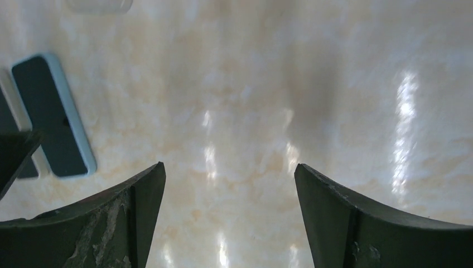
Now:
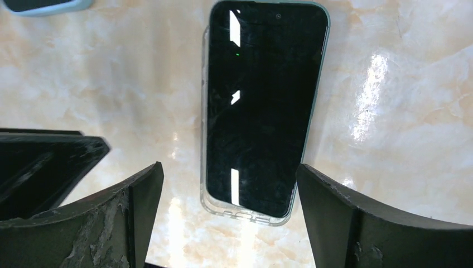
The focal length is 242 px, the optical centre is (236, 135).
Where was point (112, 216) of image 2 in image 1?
on the gripper
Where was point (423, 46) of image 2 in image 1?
[273, 203]
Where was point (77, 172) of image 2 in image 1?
moved
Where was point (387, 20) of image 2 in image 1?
[249, 188]
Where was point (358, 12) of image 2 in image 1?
[232, 183]
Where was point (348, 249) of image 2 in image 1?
on the gripper
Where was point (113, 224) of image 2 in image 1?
on the gripper
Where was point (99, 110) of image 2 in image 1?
hidden
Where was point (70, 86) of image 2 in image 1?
hidden
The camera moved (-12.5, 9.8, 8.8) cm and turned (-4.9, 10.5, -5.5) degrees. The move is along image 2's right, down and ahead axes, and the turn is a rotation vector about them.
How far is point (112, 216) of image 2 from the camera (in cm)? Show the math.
In image 1: it moves with the camera, so can't triangulate
Depth by eye ≈ 8.5 cm
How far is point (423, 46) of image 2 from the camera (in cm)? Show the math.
In image 1: (273, 203)
Lens distortion: small
Without the rotation = (273, 203) rotated by (4.9, -10.5, 5.5) degrees = (223, 182)
Shift in x = 223 - 423 = -200 px
Pixels from centre = 223 - 236 = -13 px
Depth = (focal length * move right - pixels from centre * move ahead) / shift = (242 * (-12.5) - (-13) * 8.8) / (-200) = (-3025 - (-114.4)) / (-200) = -2910.6 / (-200) = 14.6 cm
